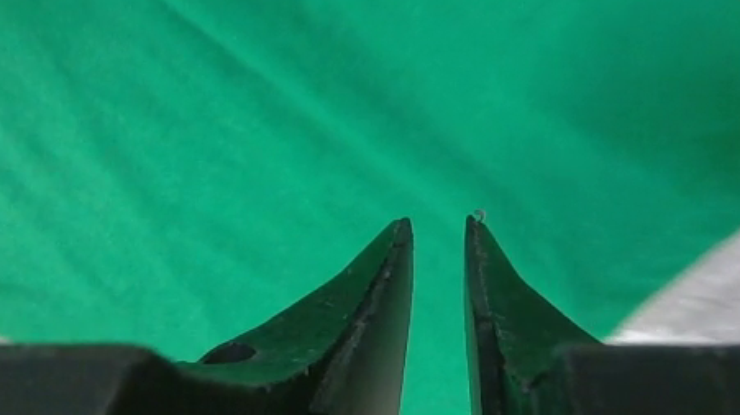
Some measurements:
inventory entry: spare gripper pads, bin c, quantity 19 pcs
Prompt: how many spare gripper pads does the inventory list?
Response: 19 pcs

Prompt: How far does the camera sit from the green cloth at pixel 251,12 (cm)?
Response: 19.1 cm

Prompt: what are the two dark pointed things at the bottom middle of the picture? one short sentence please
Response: they're the two fingers of the gripper.

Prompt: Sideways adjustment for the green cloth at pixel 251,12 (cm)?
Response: left: 5.7 cm

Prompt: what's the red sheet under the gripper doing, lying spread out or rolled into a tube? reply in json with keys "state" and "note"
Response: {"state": "spread out", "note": "the sheet is green, not red"}

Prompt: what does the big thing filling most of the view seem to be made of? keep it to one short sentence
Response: it looks like it's made of fabric.

